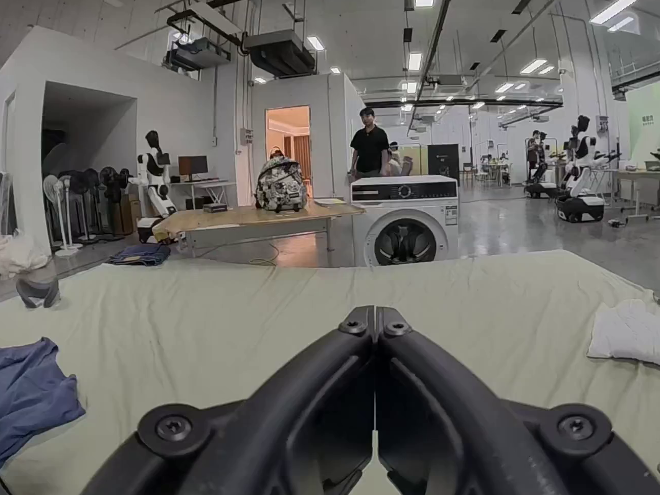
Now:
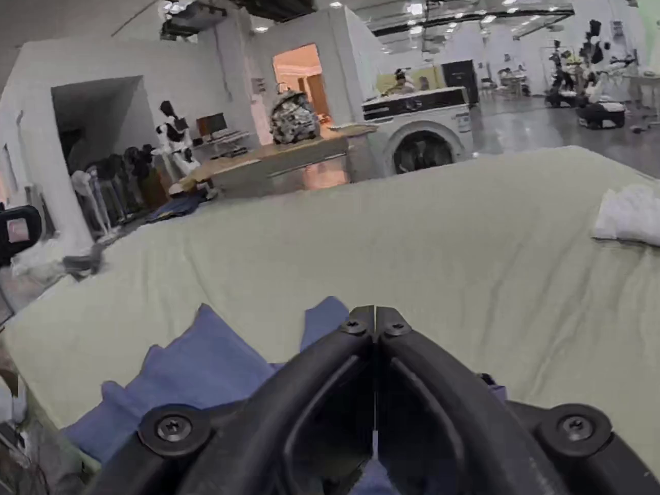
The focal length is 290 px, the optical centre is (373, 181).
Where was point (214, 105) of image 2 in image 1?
[199, 146]
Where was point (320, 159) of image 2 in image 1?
[300, 232]
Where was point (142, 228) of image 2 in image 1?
[104, 267]
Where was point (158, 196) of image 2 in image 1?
[125, 224]
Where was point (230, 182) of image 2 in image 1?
[204, 240]
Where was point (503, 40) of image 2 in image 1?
[489, 126]
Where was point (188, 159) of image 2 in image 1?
[163, 196]
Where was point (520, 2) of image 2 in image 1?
[510, 91]
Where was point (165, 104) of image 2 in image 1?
[152, 134]
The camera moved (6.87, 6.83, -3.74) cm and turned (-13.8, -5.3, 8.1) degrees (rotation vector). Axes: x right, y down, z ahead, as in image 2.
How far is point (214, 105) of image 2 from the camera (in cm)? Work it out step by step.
In image 1: (199, 146)
Lens distortion: too large to triangulate
Depth ≈ 571.4 cm
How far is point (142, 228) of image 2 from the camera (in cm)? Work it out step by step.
In image 1: (104, 267)
Lens distortion: too large to triangulate
Depth ≈ 105.8 cm
